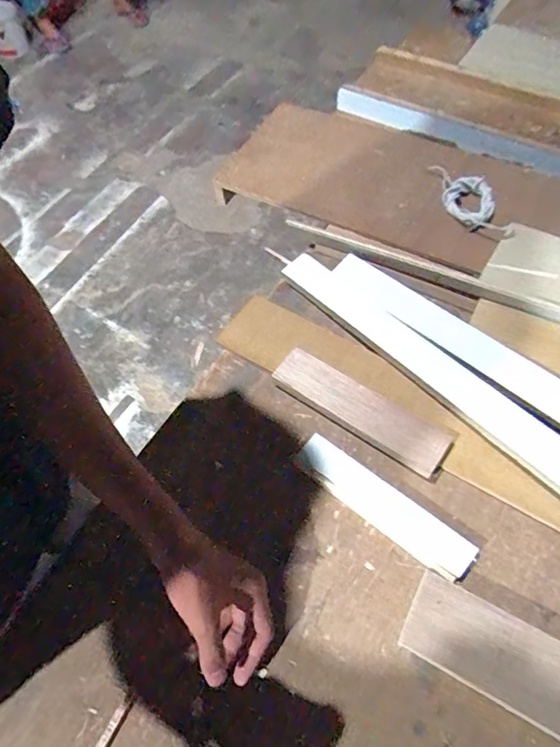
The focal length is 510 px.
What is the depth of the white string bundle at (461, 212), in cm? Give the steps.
Edge pixels: (428, 167), (513, 235)
True span ≈ 15.6 cm
Apparent span = √((513 − 428)² + (235 − 167)²) = 109 px
Distance from the camera = focal length × true span ÷ apparent span = 510 × 15.6 ÷ 109 = 73.0 cm
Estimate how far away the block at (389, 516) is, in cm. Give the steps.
Edge pixels: (301, 449), (469, 569)
True span ≈ 21.9 cm
Apparent span = √((469 − 301)² + (569 − 449)²) = 206 px
Distance from the camera = focal length × true span ÷ apparent span = 510 × 21.9 ÷ 206 = 54.2 cm
